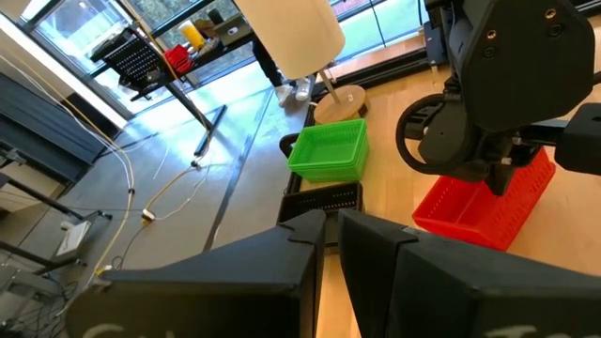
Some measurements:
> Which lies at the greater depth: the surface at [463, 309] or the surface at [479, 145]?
For the surface at [463, 309] versus the surface at [479, 145], the deeper object is the surface at [479, 145].
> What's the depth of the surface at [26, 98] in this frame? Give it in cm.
The estimated depth of the surface at [26, 98] from the camera is 417 cm.
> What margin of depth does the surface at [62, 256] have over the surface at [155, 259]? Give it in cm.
With the surface at [155, 259] set to zero depth, the surface at [62, 256] sits at 53 cm.
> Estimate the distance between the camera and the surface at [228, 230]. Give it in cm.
The surface at [228, 230] is at a depth of 206 cm.
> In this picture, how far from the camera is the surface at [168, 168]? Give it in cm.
Measured from the camera, the surface at [168, 168] is 321 cm away.
